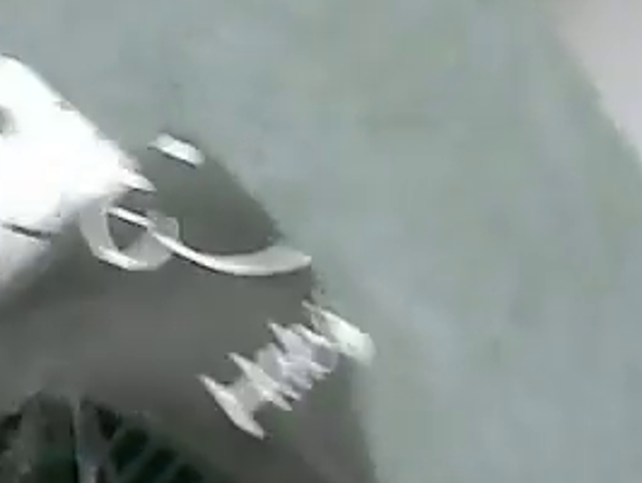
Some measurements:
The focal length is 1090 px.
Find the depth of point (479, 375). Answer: I'd estimate 18.0 inches.
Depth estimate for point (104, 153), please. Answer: Roughly 13.5 inches.
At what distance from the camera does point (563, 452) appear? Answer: Its depth is about 19.1 inches.
